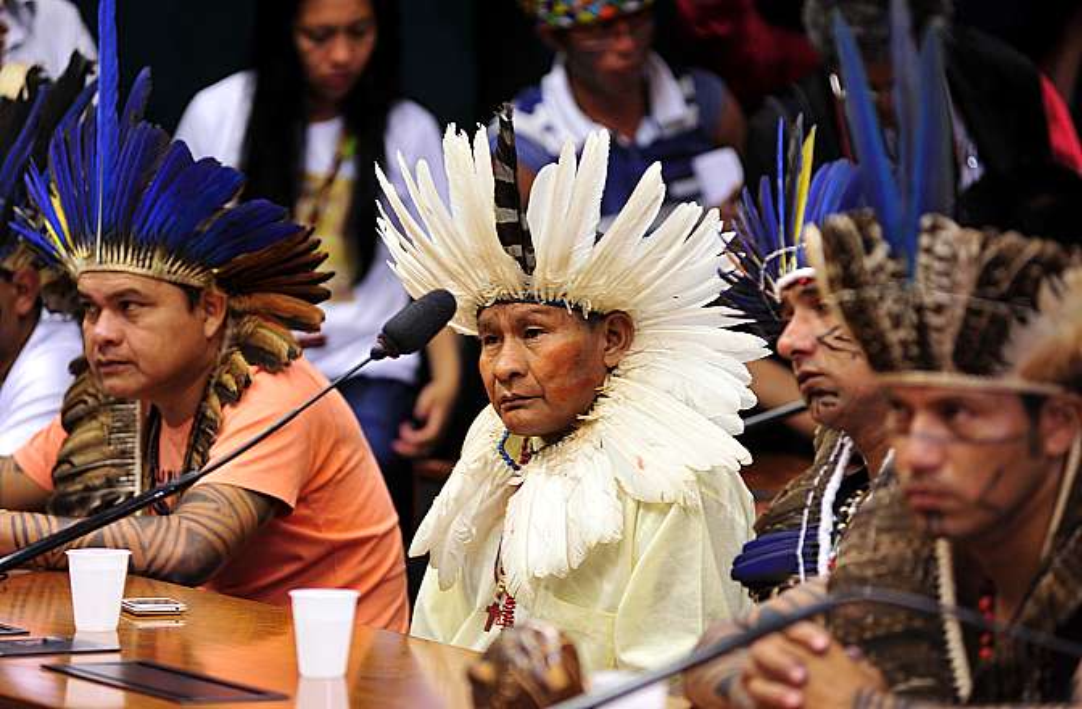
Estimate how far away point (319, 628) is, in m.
5.605
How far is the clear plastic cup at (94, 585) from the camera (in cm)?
639.1
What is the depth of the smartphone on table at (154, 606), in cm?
681.6
